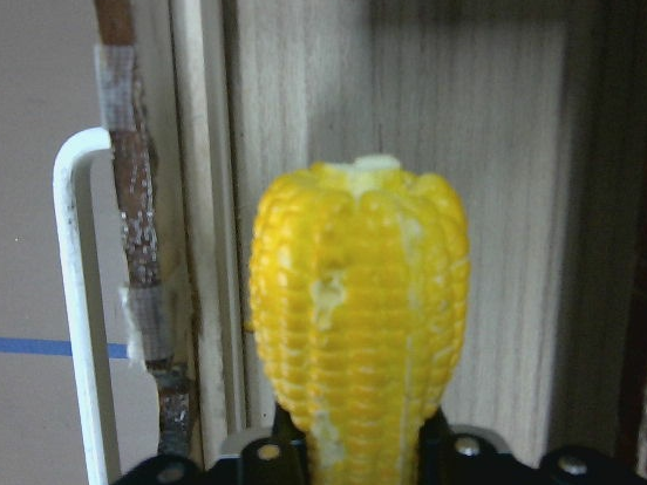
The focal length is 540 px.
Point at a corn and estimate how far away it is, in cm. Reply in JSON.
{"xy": [359, 270], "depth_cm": 10.8}
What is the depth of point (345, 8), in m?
0.191
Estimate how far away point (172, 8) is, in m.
0.155
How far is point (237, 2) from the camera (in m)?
0.190
